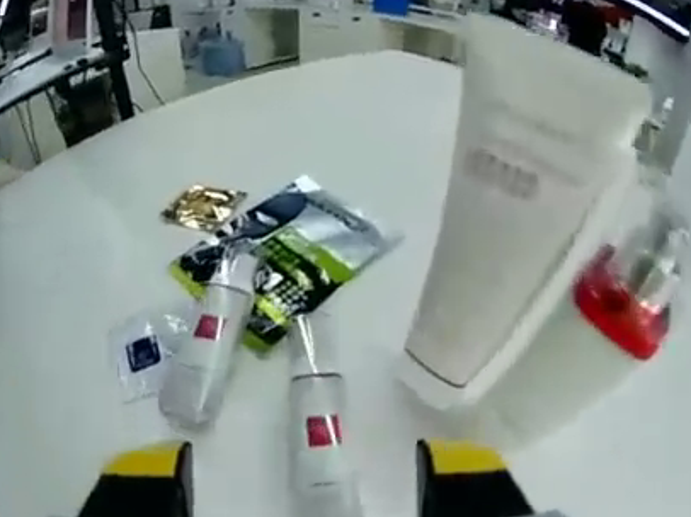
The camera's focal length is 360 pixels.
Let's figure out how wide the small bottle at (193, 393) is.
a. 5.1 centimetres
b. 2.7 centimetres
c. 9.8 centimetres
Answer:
b. 2.7 centimetres
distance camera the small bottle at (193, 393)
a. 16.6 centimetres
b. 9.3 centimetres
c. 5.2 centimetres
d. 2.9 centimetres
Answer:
a. 16.6 centimetres
